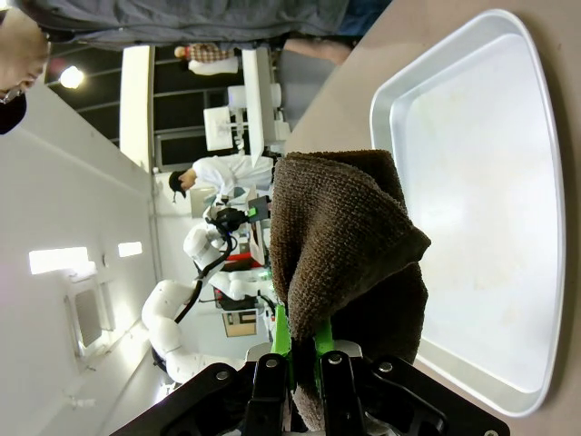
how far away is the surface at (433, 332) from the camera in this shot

38.9cm.

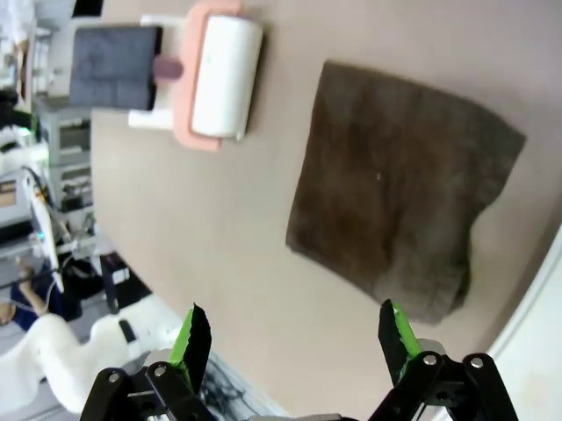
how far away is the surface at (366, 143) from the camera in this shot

22.9cm.

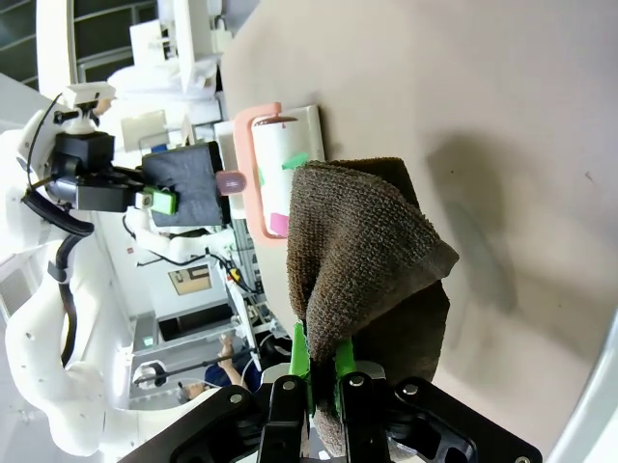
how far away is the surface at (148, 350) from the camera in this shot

503.6cm.

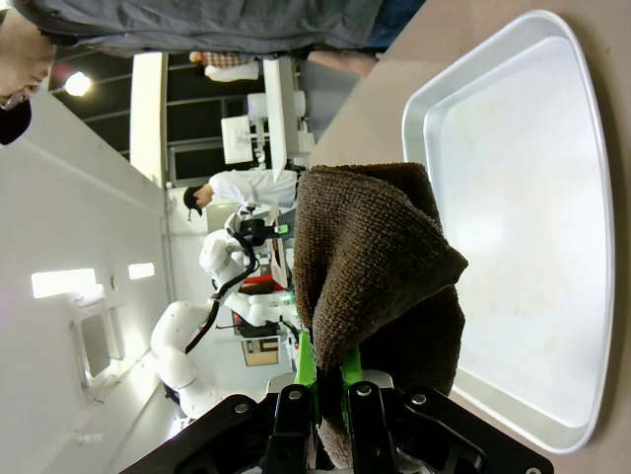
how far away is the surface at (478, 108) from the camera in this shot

32.8cm.

